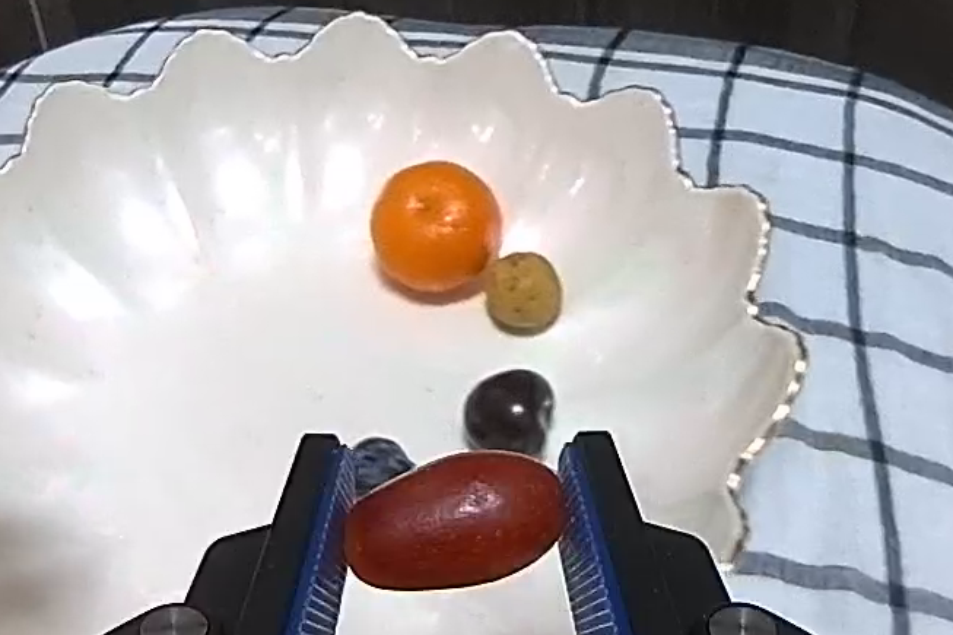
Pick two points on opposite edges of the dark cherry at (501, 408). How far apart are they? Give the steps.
Real span ~ 2.6 cm
Edge pixels: (464, 403), (552, 415)
Span in the image = sqrt((552 - 464)**2 + (415 - 403)**2) = 89 px
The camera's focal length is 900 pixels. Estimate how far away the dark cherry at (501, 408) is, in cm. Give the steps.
Depth = focal length * real span / span in the image = 900 * 2.6 / 89 = 26.3 cm
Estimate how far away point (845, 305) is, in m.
0.319
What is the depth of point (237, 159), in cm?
35.0
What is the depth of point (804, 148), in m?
0.391
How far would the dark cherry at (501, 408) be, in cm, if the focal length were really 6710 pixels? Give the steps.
Depth = focal length * real span / span in the image = 6710 * 2.6 / 89 = 196.0 cm
